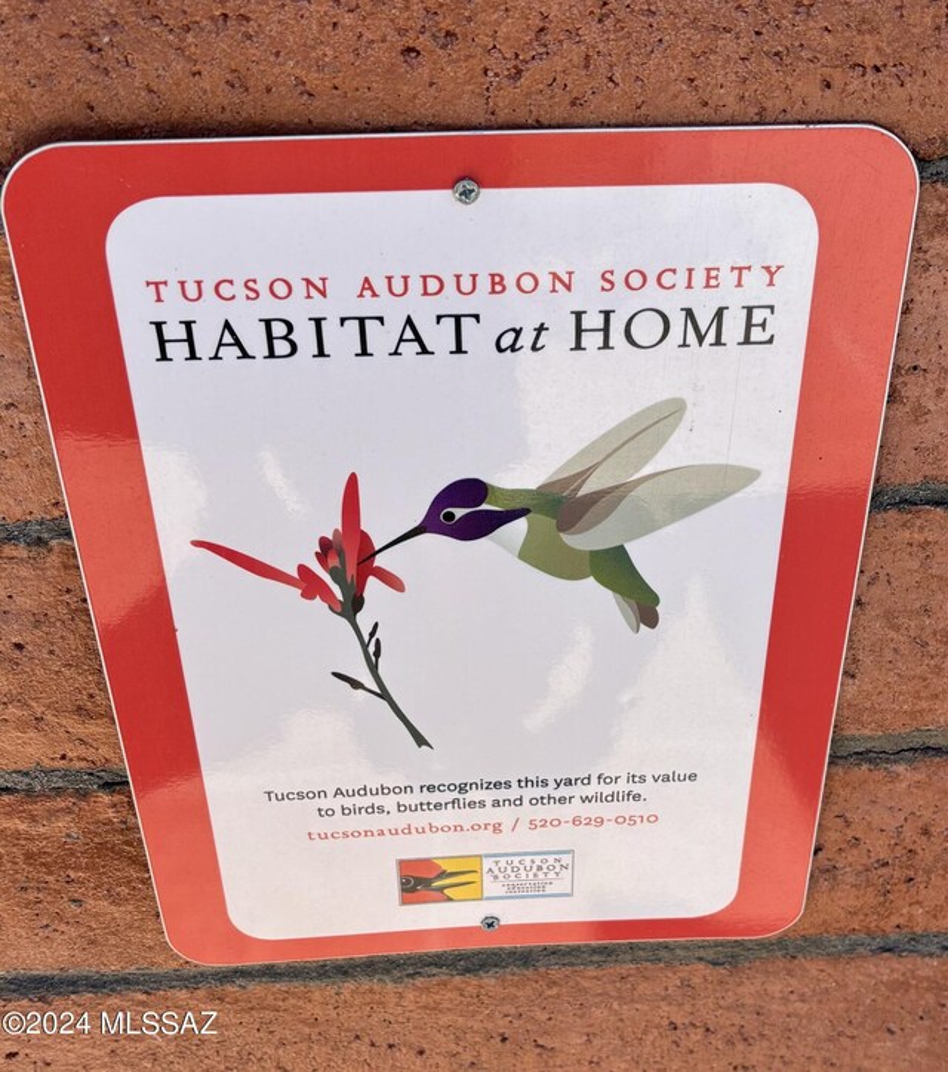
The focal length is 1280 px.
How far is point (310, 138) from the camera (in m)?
0.288
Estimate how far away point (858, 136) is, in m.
0.294
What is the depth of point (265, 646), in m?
0.333
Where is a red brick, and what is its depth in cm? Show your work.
Pixel: (899, 627)
Edges: (885, 730), (914, 511)
Span in the image = sqrt((914 - 885)^2 + (730 - 511)^2) = 221 px
True span ≈ 5.9 cm
Distance = focal length * true span / span in the image = 1280 * 5.9 / 221 = 34.2 cm
